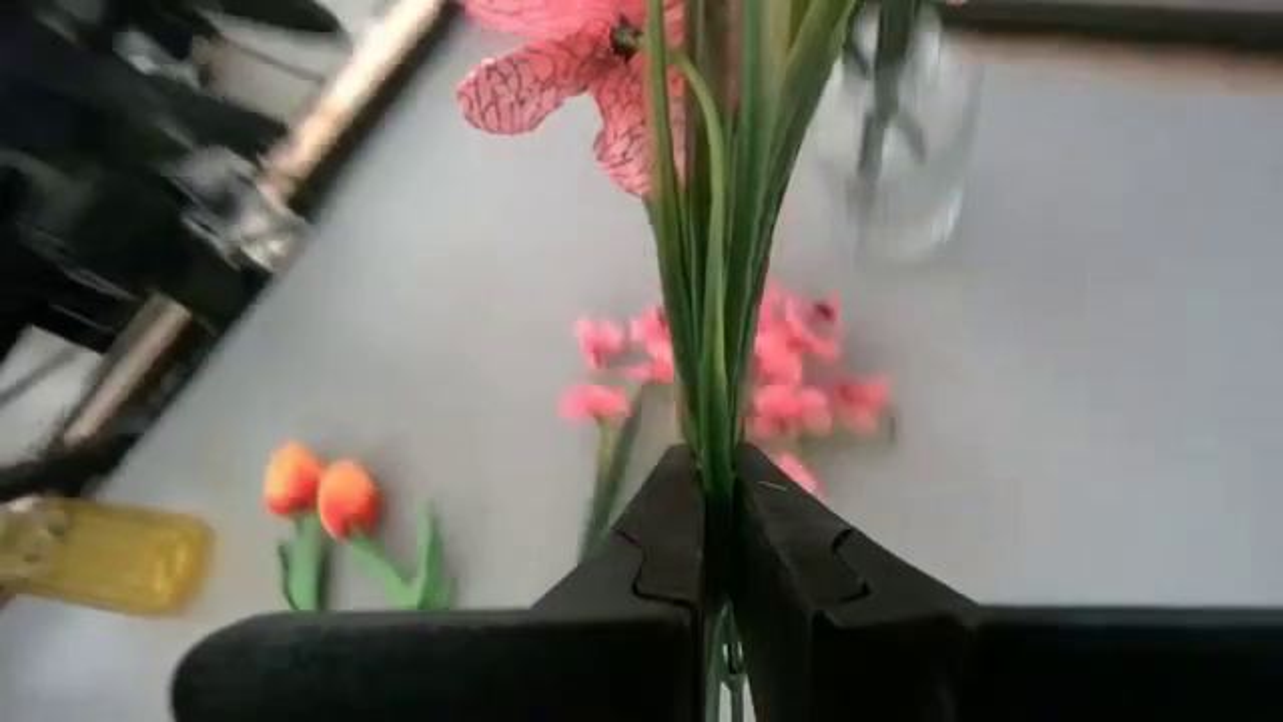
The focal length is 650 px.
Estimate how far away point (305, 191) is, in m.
0.605
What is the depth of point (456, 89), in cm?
60.2
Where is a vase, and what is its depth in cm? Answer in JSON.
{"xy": [897, 117], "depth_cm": 26.4}
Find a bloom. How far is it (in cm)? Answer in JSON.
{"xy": [590, 402], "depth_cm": 37.0}
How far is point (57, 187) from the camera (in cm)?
22.4
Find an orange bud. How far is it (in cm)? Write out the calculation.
Pixel: (295, 468)
Edge pixels: (282, 515), (301, 443)
Apparent size = √((301 - 282)² + (515 - 443)²) = 74 px
Real size ≈ 4.7 cm
Depth = focal length × real size / apparent size = 650 × 4.7 / 74 = 41.3 cm
